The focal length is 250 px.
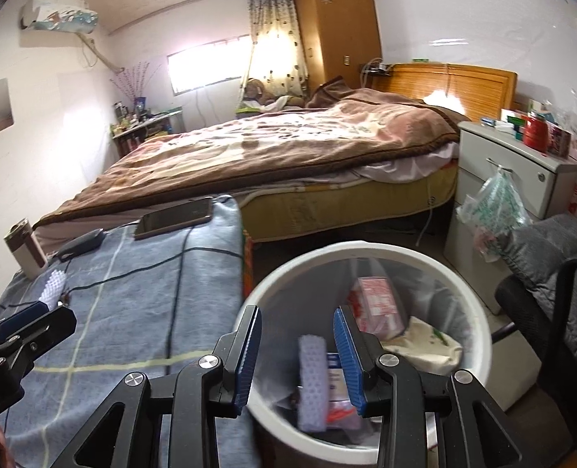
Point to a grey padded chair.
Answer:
(568, 274)

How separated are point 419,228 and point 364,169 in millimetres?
419

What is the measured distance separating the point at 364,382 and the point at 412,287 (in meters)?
0.244

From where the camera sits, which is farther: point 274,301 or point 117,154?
point 117,154

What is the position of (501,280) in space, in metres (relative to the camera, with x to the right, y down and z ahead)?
(0.698, 0.138, 0.605)

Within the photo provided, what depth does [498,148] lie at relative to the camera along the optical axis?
0.517m

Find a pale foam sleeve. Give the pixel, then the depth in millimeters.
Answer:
(314, 384), 230 millimeters

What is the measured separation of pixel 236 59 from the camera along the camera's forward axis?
225.0 cm

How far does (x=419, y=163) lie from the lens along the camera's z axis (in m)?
0.759

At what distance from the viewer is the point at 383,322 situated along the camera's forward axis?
23.9cm

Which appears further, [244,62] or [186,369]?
[244,62]

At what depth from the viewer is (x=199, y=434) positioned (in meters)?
0.044

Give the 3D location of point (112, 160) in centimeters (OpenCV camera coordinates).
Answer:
(-179.8, -78.5, 207.5)

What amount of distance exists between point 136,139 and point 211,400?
2931 mm

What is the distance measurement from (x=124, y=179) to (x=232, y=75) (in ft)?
6.627

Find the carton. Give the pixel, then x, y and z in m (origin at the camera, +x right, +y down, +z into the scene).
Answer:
(376, 302), at (0.094, 0.073, 0.253)

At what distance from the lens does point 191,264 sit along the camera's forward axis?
11.99 inches

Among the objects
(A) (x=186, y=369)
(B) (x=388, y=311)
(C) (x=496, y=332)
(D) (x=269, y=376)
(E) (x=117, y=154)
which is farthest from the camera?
(E) (x=117, y=154)

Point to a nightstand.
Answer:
(511,162)

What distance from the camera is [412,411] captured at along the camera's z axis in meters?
0.049

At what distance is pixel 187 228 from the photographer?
0.408m
